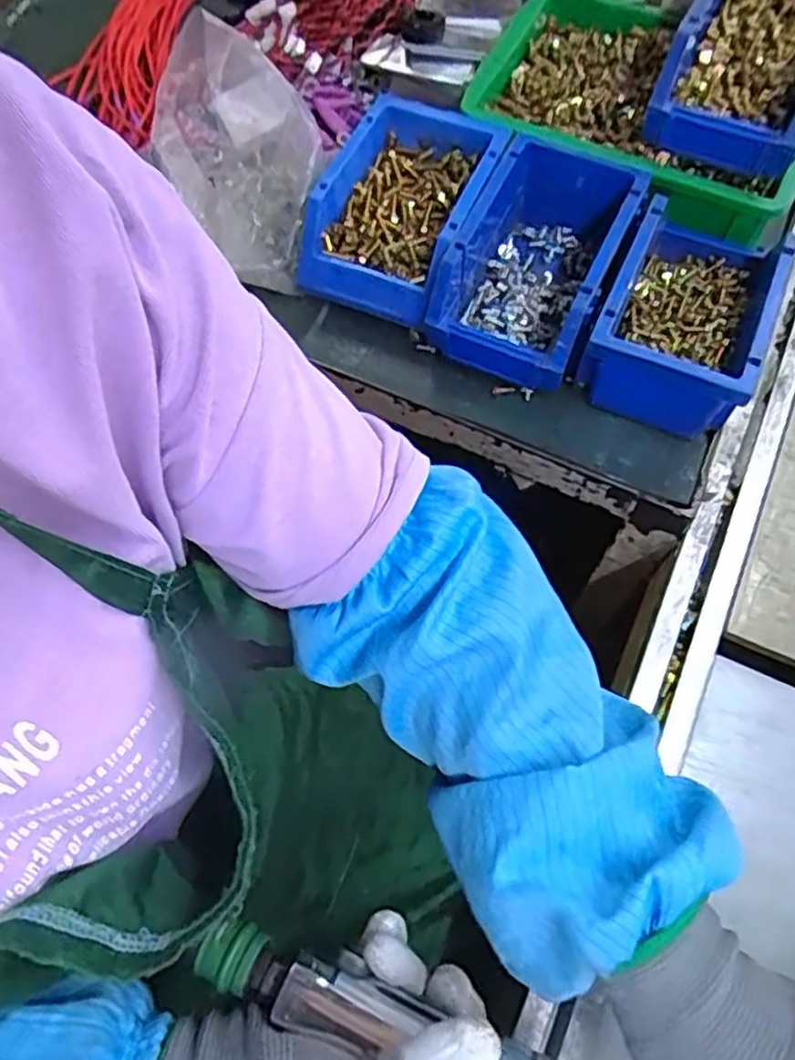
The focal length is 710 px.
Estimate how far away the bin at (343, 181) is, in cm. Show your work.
Edge pixels: (442, 109), (347, 307)
Real size ≈ 16.0 cm
Size in the image = √((442 − 347)² + (307 − 109)²) = 220 px
Depth = focal length × real size ÷ size in the image = 710 × 16.0 ÷ 220 = 51.6 cm
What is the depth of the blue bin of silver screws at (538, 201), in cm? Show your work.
Edge pixels: (577, 154), (479, 371)
Real size ≈ 17.2 cm
Size in the image = √((577 − 479)² + (371 − 154)²) = 238 px
Depth = focal length × real size ÷ size in the image = 710 × 17.2 ÷ 238 = 51.3 cm
